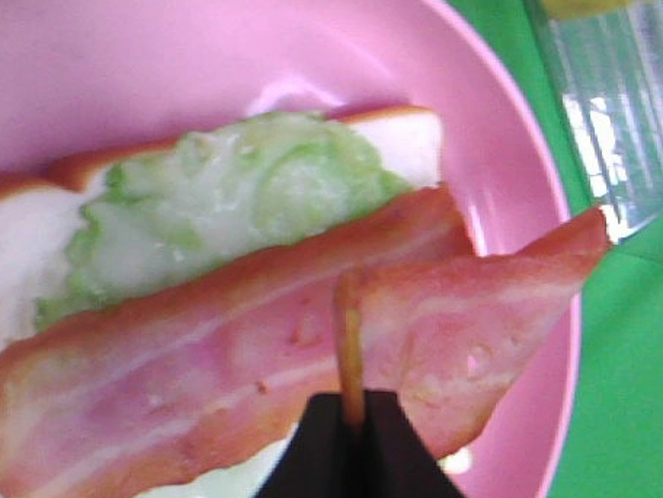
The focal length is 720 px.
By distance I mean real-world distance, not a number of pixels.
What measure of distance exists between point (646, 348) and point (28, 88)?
24.2 centimetres

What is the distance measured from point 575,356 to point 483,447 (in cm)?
4.0

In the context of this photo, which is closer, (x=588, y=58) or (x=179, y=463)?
(x=179, y=463)

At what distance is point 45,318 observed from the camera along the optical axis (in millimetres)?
151

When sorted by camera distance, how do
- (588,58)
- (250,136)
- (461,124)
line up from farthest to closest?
1. (588,58)
2. (461,124)
3. (250,136)

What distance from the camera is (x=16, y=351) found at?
14.3 cm

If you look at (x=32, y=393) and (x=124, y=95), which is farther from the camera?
(x=124, y=95)

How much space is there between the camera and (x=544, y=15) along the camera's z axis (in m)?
0.243

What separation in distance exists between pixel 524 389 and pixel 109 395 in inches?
5.17

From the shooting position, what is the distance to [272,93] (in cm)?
18.9

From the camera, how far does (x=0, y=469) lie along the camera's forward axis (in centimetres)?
14.5

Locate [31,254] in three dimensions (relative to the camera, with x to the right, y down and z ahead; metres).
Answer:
(-0.062, 0.001, 0.151)

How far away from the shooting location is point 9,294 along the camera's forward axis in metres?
0.149

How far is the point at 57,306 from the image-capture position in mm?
151

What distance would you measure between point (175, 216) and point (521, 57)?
143mm

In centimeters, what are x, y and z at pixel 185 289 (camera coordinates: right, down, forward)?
(-3.2, 0.9, 15.6)

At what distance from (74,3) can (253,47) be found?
43 millimetres

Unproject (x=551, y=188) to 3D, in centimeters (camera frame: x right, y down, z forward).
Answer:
(6.5, -1.8, 21.0)

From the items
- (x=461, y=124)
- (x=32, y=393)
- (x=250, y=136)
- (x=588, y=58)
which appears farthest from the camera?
(x=588, y=58)

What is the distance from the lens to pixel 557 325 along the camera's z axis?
22.1cm

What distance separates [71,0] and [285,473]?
0.116m

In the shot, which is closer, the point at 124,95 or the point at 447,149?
the point at 124,95

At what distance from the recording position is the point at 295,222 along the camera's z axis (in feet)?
0.564
